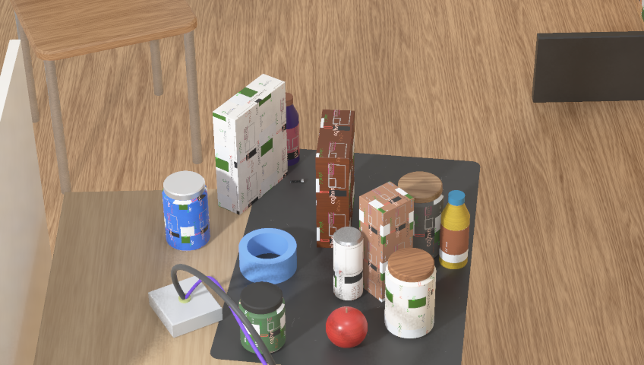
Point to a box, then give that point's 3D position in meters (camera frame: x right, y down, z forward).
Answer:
[383, 232], at (0.107, 0.086, 2.722)

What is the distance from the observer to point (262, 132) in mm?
2992

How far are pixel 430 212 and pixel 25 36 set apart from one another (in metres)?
1.965

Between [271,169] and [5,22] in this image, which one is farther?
[5,22]

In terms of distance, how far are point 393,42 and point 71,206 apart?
2090 mm

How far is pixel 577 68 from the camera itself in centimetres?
460.1

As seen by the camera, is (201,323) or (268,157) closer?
(201,323)

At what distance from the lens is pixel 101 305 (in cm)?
281.7

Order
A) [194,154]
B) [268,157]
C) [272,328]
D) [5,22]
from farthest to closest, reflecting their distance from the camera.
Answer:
1. [5,22]
2. [194,154]
3. [268,157]
4. [272,328]

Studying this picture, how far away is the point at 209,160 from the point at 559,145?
998 mm

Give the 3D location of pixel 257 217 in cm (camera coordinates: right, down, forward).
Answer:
(-12.5, 6.6, 302.0)

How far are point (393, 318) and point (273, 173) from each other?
1.617 ft

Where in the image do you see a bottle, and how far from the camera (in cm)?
(454, 232), 283.7 cm

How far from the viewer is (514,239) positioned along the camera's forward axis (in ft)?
13.605

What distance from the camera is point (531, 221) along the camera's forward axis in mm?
4209

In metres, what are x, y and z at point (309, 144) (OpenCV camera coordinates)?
(-0.036, -0.108, 4.507)

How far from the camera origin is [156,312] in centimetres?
278.7

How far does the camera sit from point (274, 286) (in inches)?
105.87

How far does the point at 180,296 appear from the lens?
9.064 ft
